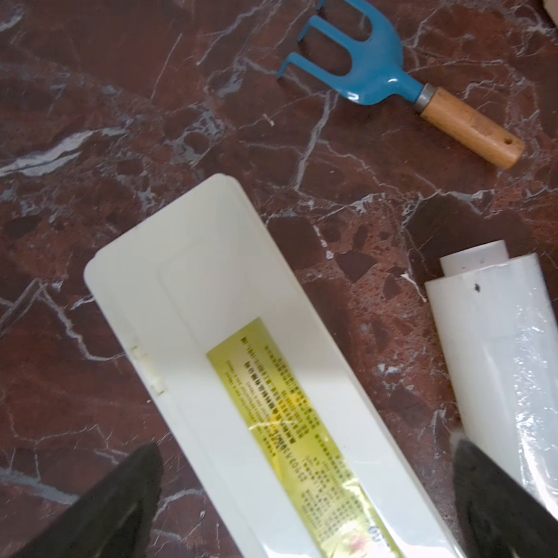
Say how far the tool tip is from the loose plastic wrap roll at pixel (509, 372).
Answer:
That's about 14.8 cm.
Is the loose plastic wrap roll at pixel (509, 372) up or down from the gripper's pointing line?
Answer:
To aim directly at the loose plastic wrap roll at pixel (509, 372), the end effector must shift, in its own frame, down.
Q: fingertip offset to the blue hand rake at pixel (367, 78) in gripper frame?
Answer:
Go 4.8 cm right, 10.8 cm up and 21.5 cm forward.
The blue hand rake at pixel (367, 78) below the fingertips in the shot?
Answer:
No.
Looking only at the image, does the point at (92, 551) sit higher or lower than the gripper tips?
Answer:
In the image, the point at (92, 551) appears lower than the gripper tips.
